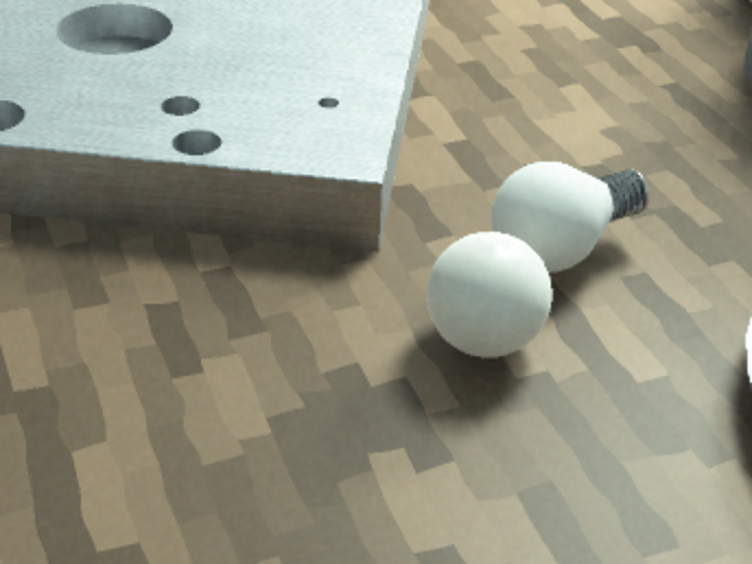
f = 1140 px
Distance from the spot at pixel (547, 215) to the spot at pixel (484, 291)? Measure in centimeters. ~5cm
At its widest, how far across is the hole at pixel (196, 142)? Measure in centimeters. ~2cm
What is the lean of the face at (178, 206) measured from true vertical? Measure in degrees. ~0°
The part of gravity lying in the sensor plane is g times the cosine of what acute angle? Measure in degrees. ~38°
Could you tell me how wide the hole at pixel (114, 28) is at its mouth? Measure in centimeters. ~5cm
